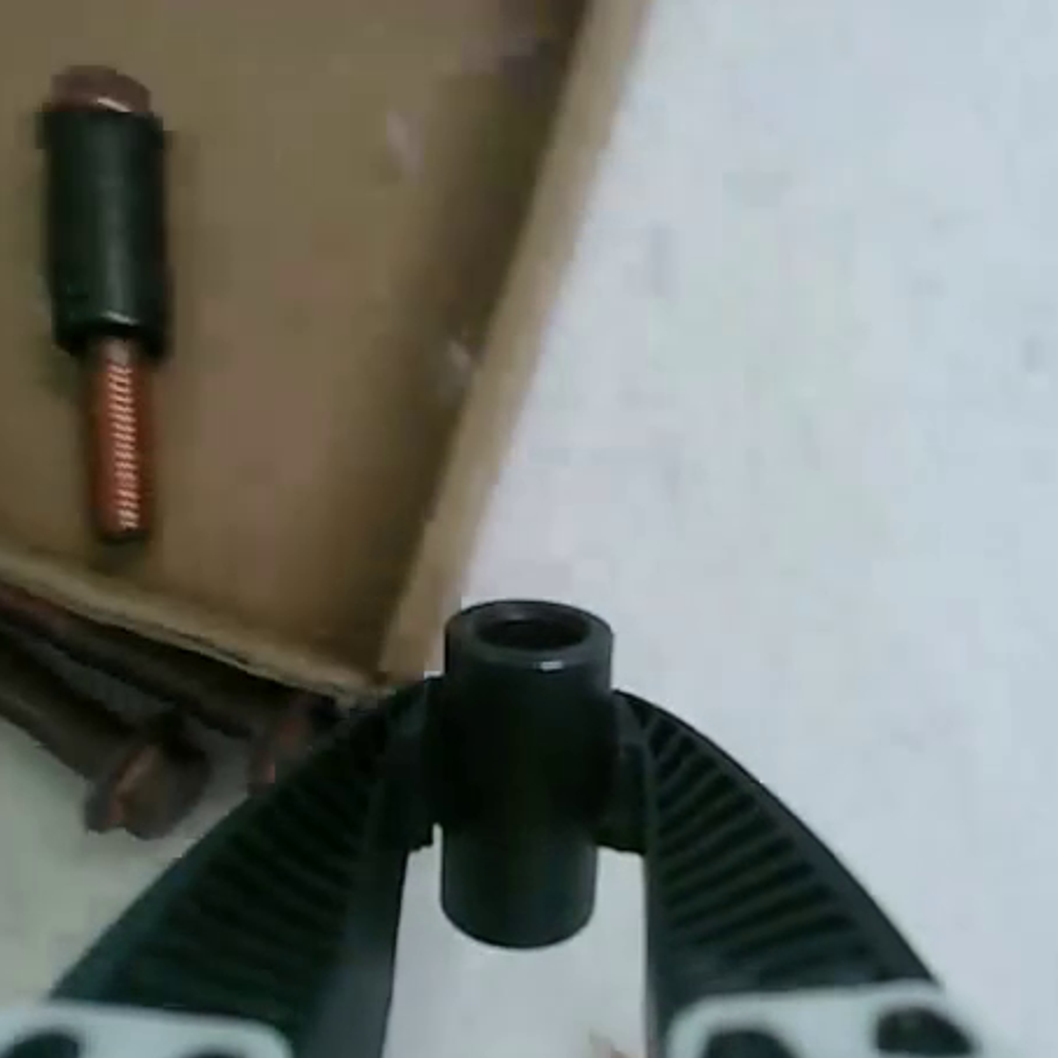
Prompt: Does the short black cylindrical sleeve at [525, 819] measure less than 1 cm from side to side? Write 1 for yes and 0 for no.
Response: 0

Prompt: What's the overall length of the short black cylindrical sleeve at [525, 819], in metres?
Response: 0.040 m

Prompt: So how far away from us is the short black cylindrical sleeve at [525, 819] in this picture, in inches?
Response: 4.6 in

